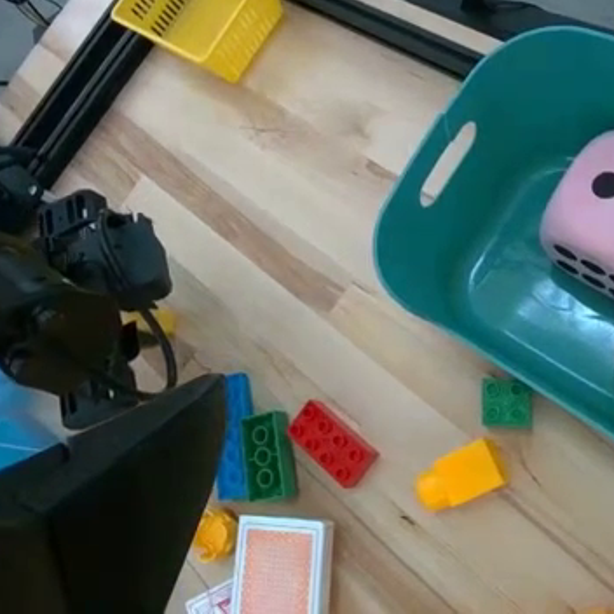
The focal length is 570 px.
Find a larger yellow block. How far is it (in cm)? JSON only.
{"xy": [466, 473], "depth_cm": 36.5}
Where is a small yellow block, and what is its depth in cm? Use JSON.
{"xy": [213, 541], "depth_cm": 43.2}
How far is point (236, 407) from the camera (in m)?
0.46
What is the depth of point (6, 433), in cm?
45.1
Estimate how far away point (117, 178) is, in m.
0.59
